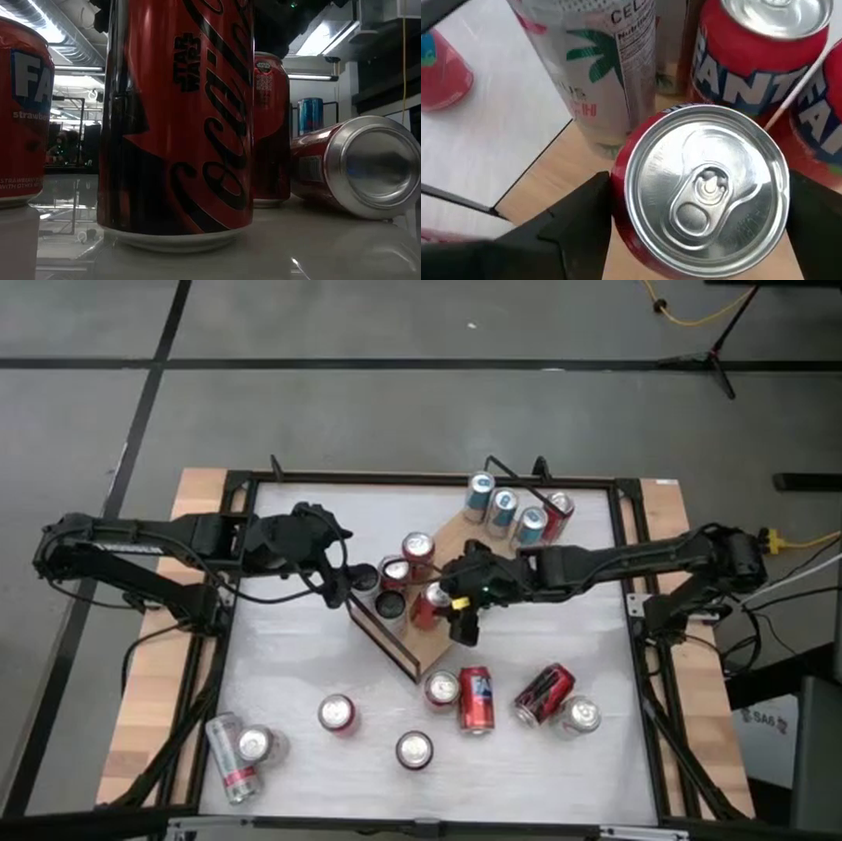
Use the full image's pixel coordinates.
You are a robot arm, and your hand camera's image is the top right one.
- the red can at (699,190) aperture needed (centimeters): 5.5
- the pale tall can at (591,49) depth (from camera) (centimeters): 11.4
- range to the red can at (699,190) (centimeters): 10.0
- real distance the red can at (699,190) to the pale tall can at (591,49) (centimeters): 6.6
